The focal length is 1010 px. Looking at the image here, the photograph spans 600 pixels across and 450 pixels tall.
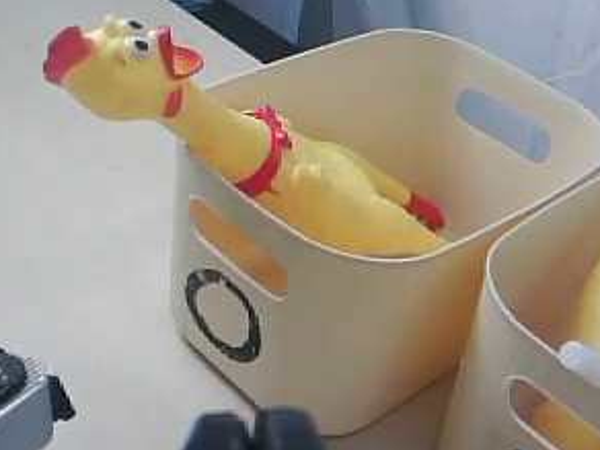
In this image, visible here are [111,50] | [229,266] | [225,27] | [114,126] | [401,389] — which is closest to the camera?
[111,50]

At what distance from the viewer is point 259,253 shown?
52.3 cm

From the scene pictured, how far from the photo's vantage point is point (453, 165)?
28.53 inches

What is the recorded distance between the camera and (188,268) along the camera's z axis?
0.583 m

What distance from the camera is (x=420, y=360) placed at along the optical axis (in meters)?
0.575

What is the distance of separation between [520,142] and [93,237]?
0.308 metres

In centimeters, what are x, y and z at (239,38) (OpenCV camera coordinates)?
(-8.2, -25.3, 136.1)

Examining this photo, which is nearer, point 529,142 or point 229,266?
point 229,266

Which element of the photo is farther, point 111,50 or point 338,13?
point 338,13

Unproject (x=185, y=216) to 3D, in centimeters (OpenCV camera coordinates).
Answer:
(-6.4, -0.5, 56.3)

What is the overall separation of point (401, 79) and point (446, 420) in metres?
0.255

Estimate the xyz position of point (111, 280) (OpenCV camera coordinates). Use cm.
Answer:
(-12.3, 3.6, 65.8)

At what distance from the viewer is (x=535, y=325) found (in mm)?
578

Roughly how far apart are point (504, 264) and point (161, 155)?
0.348 metres

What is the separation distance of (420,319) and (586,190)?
0.122m

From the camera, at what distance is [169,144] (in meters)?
0.795

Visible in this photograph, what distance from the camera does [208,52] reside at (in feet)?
3.030

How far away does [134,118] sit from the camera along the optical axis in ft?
1.619

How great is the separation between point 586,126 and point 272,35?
79.4 cm

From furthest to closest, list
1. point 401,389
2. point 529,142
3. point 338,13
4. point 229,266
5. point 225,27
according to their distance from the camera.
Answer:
point 225,27 → point 338,13 → point 529,142 → point 401,389 → point 229,266

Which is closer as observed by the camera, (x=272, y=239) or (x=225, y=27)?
(x=272, y=239)

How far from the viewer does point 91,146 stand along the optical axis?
77.6 centimetres

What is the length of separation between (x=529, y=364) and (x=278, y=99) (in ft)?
0.835
